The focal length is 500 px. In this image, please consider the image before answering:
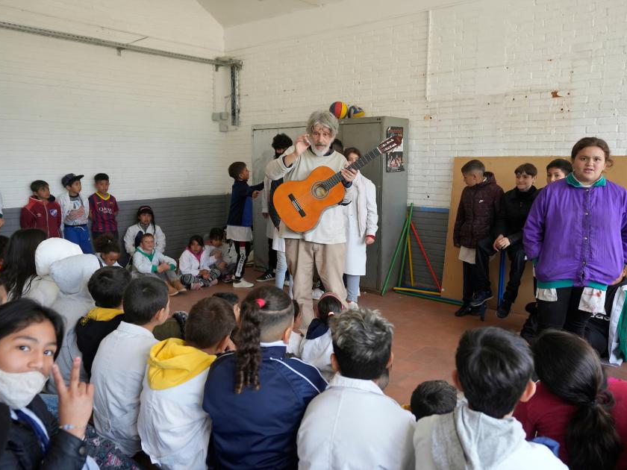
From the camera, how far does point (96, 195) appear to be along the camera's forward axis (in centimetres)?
623

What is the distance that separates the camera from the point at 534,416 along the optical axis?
1635mm

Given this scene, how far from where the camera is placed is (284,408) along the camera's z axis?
1674mm

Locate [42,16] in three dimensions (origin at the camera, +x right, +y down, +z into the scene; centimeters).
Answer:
(-314, -254, 576)

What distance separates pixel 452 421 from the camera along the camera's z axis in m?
1.33

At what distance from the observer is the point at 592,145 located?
9.09 ft

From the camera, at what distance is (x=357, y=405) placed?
1.50 meters

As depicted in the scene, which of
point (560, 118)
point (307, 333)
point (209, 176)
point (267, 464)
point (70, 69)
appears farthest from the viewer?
point (209, 176)

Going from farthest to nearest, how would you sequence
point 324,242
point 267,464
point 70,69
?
1. point 70,69
2. point 324,242
3. point 267,464

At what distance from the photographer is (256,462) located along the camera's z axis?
1717 millimetres

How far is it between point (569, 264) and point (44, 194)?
5.34 m

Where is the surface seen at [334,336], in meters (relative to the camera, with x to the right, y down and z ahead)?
(0.07, 0.33, 1.63)

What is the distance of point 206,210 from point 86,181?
1852 mm

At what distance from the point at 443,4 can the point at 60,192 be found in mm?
4940

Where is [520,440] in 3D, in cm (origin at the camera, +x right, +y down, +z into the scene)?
(51, 50, 122)

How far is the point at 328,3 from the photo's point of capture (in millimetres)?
6243

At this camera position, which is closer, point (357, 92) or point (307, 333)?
point (307, 333)

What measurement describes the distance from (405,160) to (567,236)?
296 cm

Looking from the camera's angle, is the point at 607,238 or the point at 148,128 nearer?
the point at 607,238

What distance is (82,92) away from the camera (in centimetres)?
619

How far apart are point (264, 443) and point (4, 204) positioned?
5275 millimetres

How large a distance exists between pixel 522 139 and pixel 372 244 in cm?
187

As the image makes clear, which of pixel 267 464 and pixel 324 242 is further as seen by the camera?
pixel 324 242
